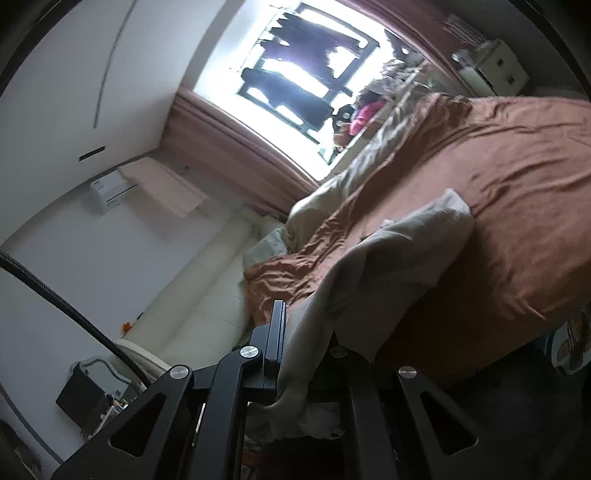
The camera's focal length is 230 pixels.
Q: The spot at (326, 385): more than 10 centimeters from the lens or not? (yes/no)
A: no
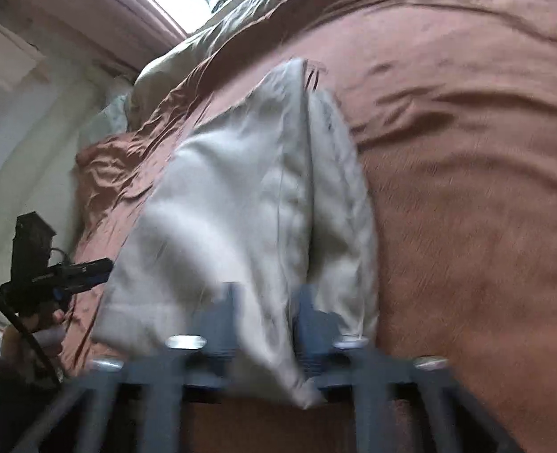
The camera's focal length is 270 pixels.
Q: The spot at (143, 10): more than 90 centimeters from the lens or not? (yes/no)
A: yes
